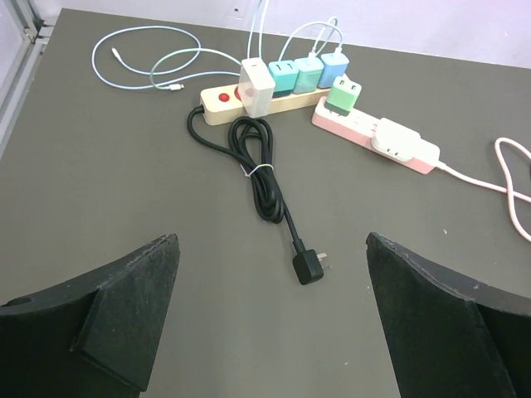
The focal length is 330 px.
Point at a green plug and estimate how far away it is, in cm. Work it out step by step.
Pixel: (343, 94)
Opposite edges: (330, 89), (355, 100)
Size in pixels = √((355 - 330)² + (100 - 89)²) = 27 px
Physical size ≈ 4.0 cm
Distance from the camera = focal length · physical size / size in pixels = 330 · 4.0 / 27 = 48.9 cm
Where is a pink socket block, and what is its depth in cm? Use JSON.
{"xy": [357, 128], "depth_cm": 48.7}
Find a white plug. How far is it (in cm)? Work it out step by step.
Pixel: (397, 141)
Opposite edges: (375, 132), (416, 150)
Size in pixels = √((416 - 375)² + (150 - 132)²) = 45 px
Physical size ≈ 6.4 cm
Distance from the camera = focal length · physical size / size in pixels = 330 · 6.4 / 45 = 46.9 cm
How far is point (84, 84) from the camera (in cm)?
47.3
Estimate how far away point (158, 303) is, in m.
0.124
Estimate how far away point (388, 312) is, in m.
0.122
